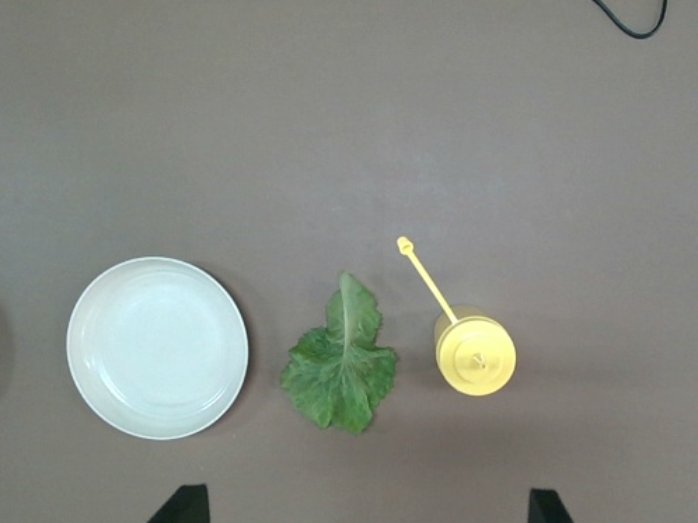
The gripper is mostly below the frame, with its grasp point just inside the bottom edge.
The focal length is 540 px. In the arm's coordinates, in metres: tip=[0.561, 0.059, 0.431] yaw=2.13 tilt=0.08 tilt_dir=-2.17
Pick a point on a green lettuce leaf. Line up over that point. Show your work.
Green lettuce leaf: at (337, 376)
Where the gripper would land: (409, 342)
Error right in the image ≈ -0.078 m
Error up in the image ≈ -0.034 m
Image right, in the arm's axes = (cos(yaw), sin(yaw)) = (cos(2.13), sin(2.13)) = (-0.531, 0.848)
Image up, in the arm's axes = (-sin(yaw), cos(yaw)) = (-0.848, -0.531)
Move = error right × image right + error up × image up = -0.078 × (-0.531, 0.848) + (-0.034) × (-0.848, -0.531) = (0.070, -0.048) m
New position = tip + move = (0.561, 0.059) + (0.070, -0.048) = (0.631, 0.011) m
Distance to move = √(0.070² + (-0.048)²) = 0.085 m
Lined up to begin with (within 0.02 m)? 0.085 ≥ 0.02, so no
